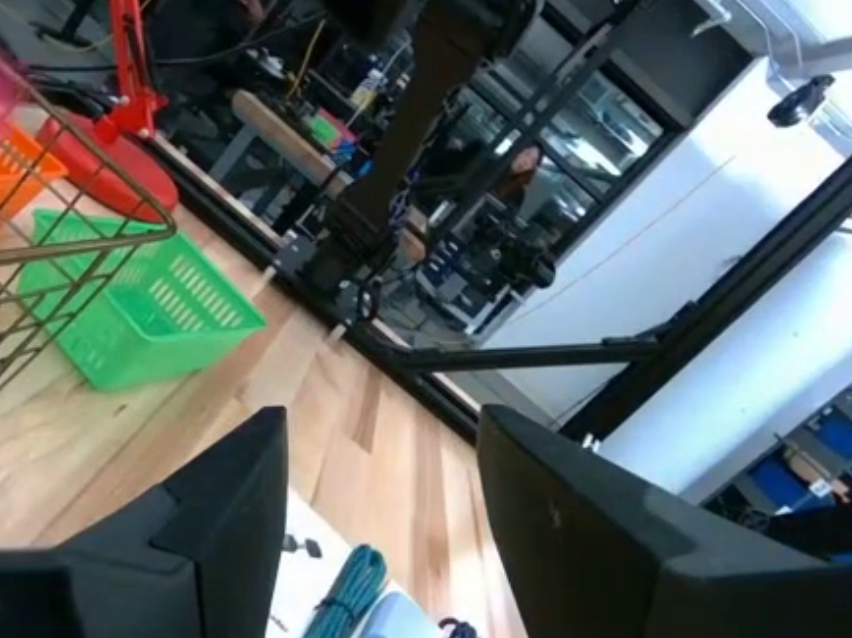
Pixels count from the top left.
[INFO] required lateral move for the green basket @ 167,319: left
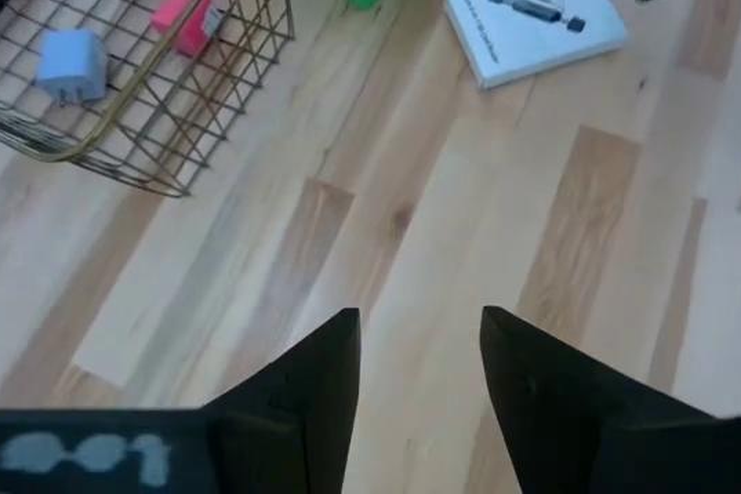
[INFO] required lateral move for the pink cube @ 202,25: left
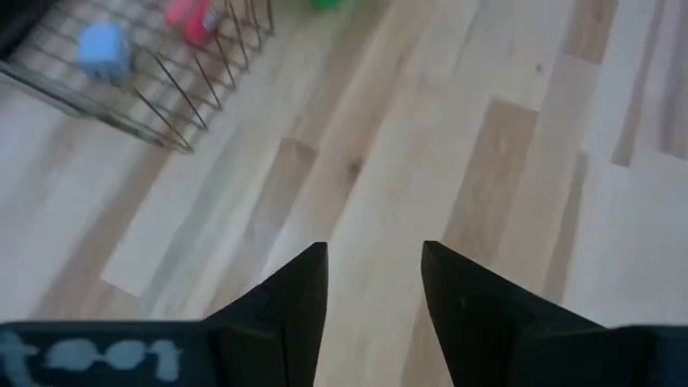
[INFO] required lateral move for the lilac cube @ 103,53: left
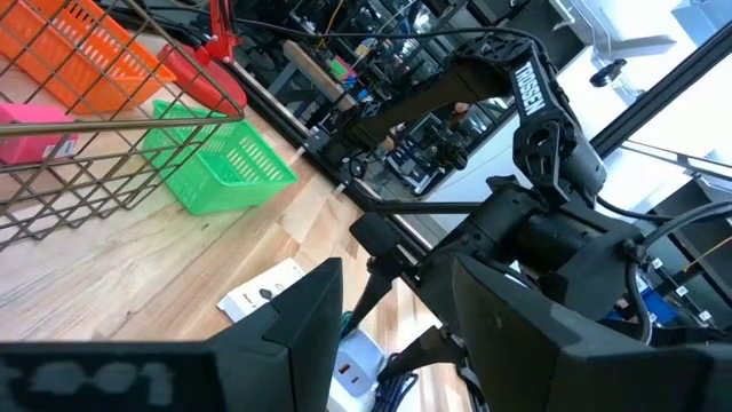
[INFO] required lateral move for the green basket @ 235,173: left
